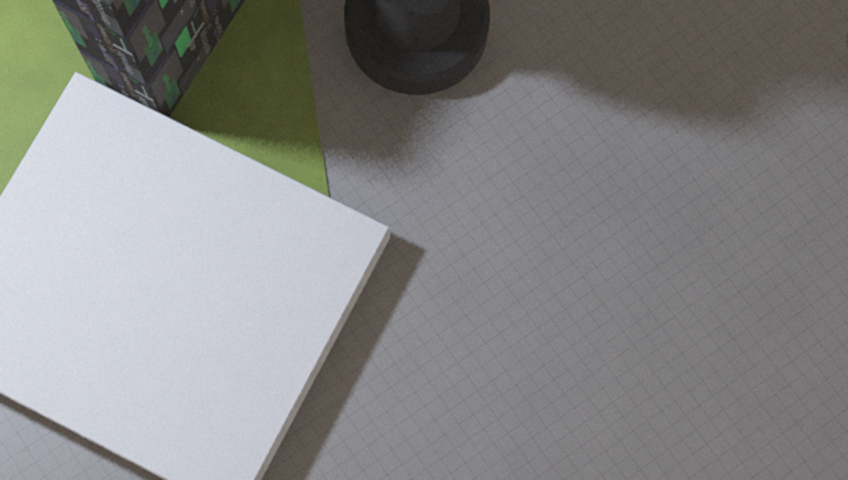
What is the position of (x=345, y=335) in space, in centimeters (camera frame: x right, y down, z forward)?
(-5.6, 6.8, 112.7)

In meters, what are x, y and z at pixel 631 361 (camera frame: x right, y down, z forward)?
(0.146, 0.086, 1.125)

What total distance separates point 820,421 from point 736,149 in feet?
0.674

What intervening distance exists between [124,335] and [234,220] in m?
0.110

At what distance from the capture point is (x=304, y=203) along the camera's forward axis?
1117 mm

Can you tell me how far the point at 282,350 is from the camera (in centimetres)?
109.0

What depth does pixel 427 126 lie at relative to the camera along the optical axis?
1167 millimetres

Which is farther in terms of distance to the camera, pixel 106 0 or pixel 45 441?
pixel 45 441

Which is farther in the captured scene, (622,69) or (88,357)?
(622,69)

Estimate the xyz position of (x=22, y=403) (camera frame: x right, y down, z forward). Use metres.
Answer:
(-0.272, 0.111, 1.079)

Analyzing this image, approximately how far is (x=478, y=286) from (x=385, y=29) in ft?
0.638

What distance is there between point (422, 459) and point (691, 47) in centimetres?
36.6

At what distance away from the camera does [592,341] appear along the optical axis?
1128mm

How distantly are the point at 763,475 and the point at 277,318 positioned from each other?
1.160ft

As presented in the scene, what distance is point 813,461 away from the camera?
1.108 meters

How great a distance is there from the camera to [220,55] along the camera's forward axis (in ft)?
3.862

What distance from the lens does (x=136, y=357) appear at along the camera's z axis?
1088 mm

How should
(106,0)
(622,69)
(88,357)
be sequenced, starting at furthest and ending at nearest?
(622,69) > (88,357) > (106,0)

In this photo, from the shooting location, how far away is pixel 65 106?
1133 mm

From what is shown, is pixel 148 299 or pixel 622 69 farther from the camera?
pixel 622 69

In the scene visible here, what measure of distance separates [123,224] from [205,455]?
0.173 m

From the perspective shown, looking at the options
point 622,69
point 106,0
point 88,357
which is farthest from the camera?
point 622,69

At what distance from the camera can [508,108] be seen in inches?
46.12
